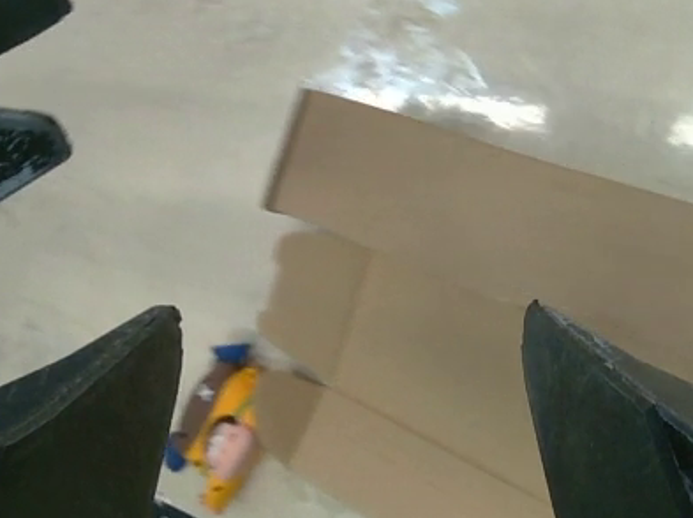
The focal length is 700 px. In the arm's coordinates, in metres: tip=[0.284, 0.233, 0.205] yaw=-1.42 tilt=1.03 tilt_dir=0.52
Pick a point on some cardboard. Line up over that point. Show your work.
Cardboard: at (397, 305)
Spot straight below the gripper: (490, 299)
Error right in the picture: about -0.085 m
Error up in the picture: about -0.009 m
Picture right, in the arm's axes = (cos(yaw), sin(yaw)) = (cos(-1.42), sin(-1.42)) = (0.150, -0.989)
Picture up, in the arm's axes = (-sin(yaw), cos(yaw)) = (0.989, 0.150)
Move = error right * picture right + error up * picture up = -0.085 * (0.150, -0.989) + (-0.009) * (0.989, 0.150) = (-0.022, 0.083) m
Goal = tip + move = (0.284, 0.233) + (-0.022, 0.083) = (0.262, 0.316) m
Length of the move = sqrt((-0.022)^2 + 0.083^2) = 0.086 m
Lined up to begin with (within 0.02 m)? 0.086 >= 0.02, so no
